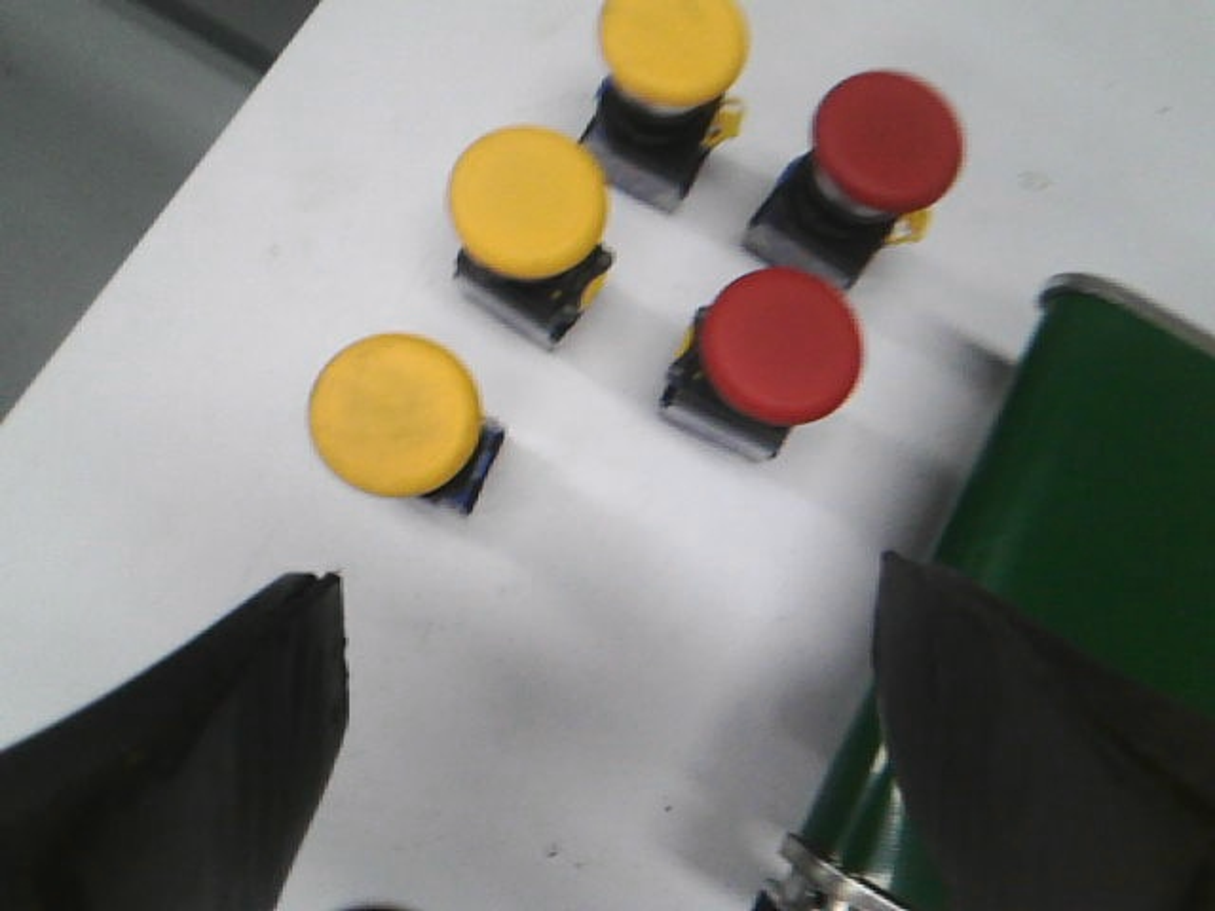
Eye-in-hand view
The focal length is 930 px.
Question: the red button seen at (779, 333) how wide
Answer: 37 mm

